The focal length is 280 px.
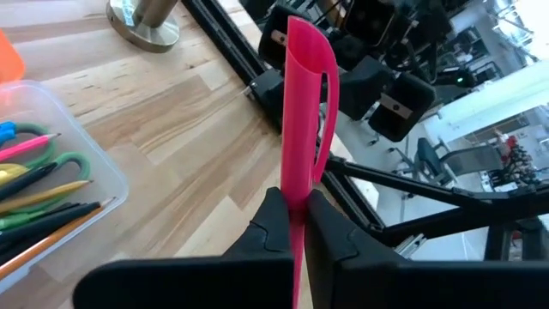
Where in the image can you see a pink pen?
(302, 112)

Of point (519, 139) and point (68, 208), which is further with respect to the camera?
point (519, 139)

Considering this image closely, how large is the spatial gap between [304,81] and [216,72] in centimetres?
42.5

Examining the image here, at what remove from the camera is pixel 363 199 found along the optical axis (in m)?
0.624

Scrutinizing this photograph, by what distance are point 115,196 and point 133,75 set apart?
0.182m

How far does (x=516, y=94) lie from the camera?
12.473 feet

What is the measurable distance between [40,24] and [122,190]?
0.214 metres

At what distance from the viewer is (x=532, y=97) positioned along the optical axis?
12.242 ft

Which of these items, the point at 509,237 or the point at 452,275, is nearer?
the point at 452,275

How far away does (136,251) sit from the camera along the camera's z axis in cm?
27.7

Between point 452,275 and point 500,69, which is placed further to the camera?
point 500,69

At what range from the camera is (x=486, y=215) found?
0.467m

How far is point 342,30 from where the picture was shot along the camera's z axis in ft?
0.937

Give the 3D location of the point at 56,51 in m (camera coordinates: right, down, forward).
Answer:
(-0.242, -0.116, 0.302)

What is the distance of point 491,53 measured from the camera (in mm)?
4040

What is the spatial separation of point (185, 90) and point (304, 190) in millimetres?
363

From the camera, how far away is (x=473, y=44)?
413.4 cm

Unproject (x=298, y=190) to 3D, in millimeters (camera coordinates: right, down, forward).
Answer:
(8, 12, 98)

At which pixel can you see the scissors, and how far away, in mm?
[78,158], 253 mm
